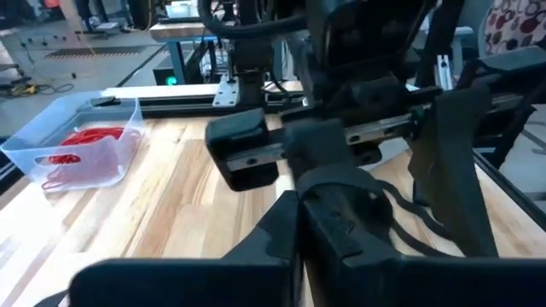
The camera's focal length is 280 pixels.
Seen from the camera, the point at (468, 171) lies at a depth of 0.123 m.
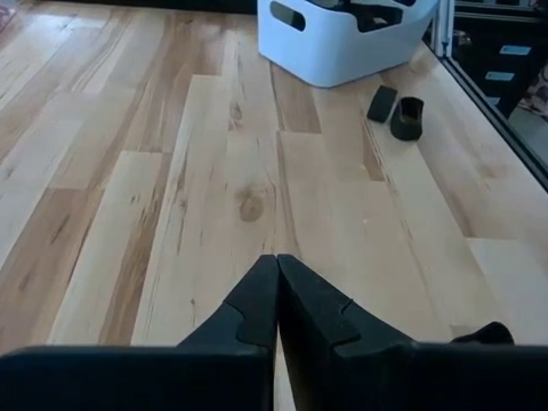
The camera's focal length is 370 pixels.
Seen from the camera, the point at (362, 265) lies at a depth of 0.248 m.
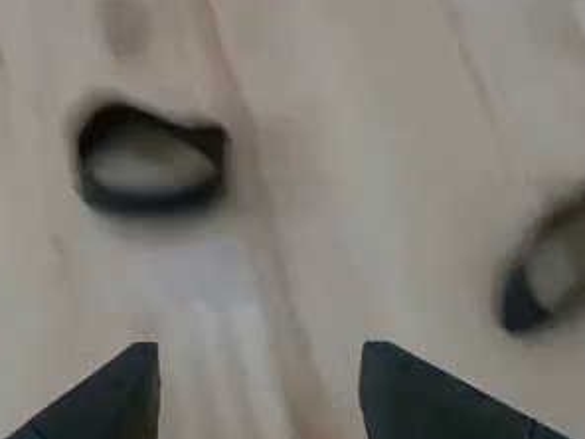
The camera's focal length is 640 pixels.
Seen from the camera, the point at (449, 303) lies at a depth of 0.193 m.
